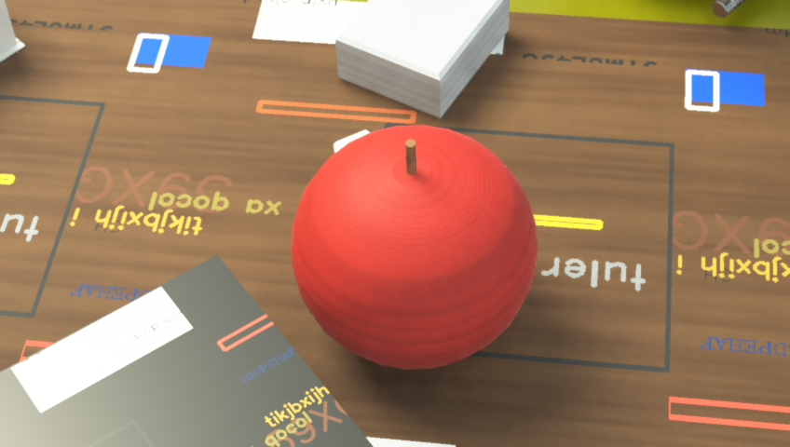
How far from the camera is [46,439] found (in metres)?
0.376

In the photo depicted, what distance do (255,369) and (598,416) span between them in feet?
0.294

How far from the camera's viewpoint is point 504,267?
385 millimetres

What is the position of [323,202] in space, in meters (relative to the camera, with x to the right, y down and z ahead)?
(-0.017, -0.005, 0.388)

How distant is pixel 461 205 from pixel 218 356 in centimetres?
7.1

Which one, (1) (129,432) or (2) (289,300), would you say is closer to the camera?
(1) (129,432)

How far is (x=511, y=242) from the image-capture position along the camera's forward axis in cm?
38.6

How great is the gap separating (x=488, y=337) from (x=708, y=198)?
0.094 metres

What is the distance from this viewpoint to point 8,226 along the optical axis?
17.86 inches

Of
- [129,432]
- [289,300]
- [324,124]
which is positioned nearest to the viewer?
[129,432]

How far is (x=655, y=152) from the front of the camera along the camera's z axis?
464 mm

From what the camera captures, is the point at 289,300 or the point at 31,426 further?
the point at 289,300

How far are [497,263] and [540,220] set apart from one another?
0.069 meters

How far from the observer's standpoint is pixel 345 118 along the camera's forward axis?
0.477 meters

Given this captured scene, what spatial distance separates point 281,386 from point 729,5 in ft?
0.656

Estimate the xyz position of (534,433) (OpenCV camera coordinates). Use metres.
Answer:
(0.036, 0.054, 0.404)

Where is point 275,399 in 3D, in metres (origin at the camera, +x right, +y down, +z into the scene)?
(-0.029, 0.042, 0.381)

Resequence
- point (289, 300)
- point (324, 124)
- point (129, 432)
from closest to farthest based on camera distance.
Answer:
1. point (129, 432)
2. point (289, 300)
3. point (324, 124)

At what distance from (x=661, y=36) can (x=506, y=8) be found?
0.050 meters

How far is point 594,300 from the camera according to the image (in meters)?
0.430

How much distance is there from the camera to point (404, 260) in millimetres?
376

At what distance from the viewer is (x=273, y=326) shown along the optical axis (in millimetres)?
395
